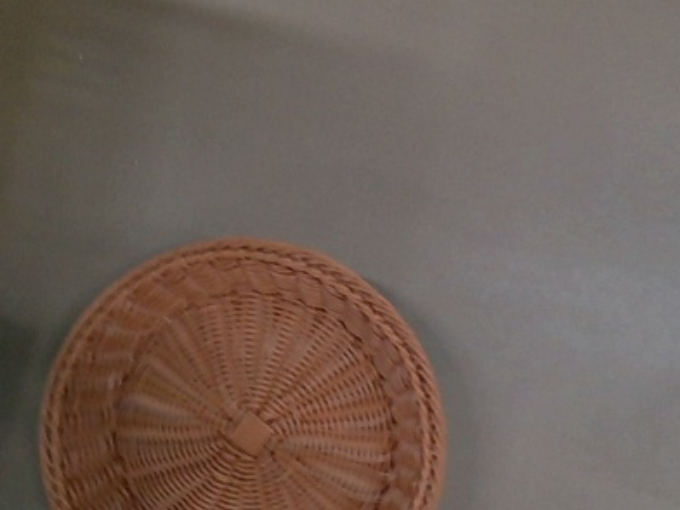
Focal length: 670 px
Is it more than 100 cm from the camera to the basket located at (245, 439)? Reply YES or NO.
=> NO
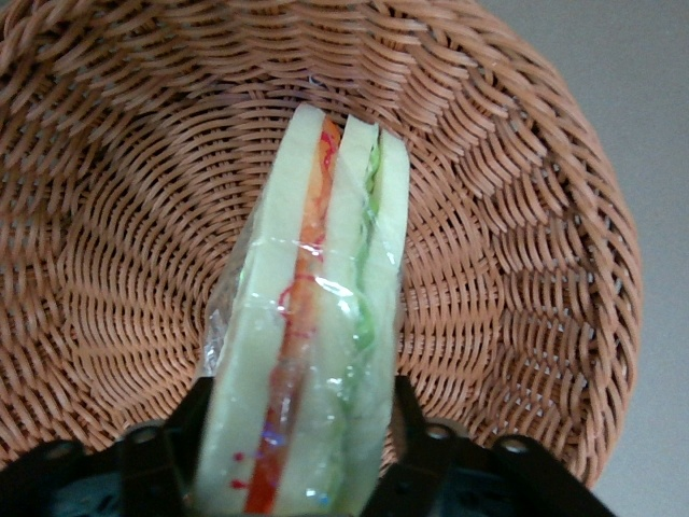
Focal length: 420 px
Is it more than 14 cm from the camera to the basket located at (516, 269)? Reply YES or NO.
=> YES
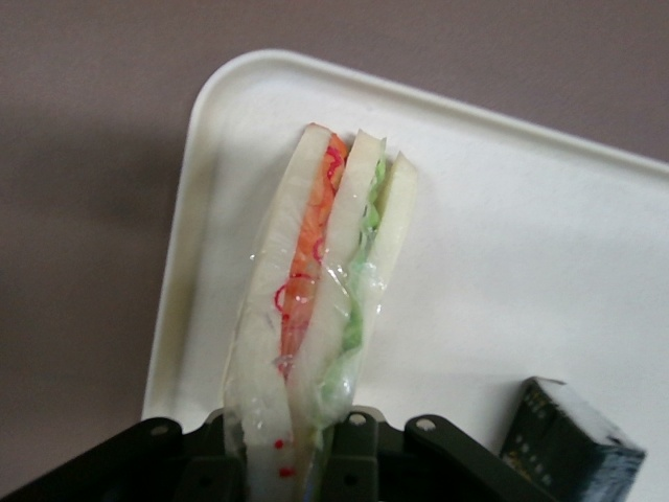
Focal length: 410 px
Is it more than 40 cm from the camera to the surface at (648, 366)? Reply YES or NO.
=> NO
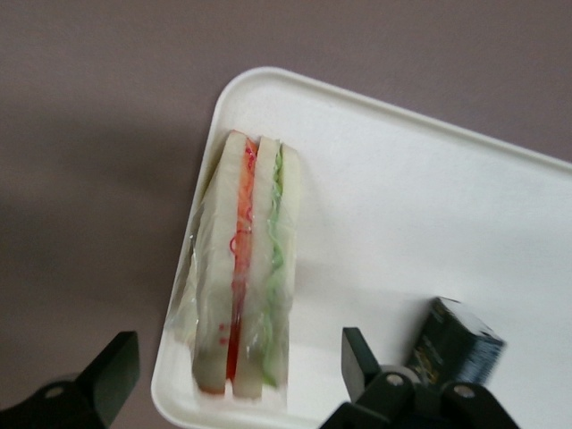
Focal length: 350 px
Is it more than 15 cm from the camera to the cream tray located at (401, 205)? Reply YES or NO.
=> YES
